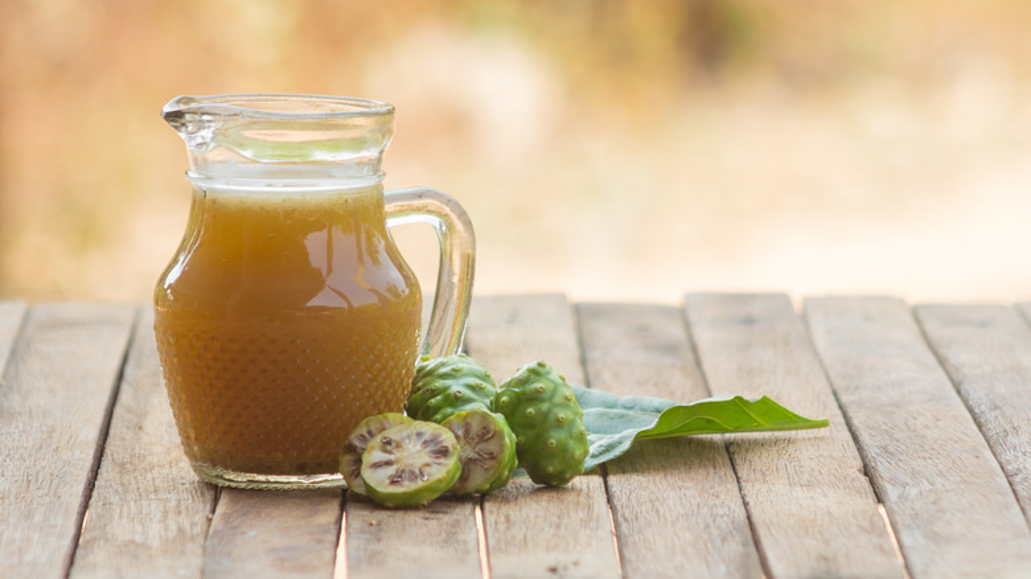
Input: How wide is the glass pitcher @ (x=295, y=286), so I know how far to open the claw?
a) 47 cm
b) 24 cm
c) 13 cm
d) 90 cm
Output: c) 13 cm
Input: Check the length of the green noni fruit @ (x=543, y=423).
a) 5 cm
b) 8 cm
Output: a) 5 cm
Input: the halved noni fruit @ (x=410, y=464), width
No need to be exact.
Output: 4 cm.
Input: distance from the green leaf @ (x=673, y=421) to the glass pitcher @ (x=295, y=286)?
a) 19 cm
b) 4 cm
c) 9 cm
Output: a) 19 cm
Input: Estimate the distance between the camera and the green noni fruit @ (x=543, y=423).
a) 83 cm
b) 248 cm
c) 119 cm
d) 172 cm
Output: a) 83 cm
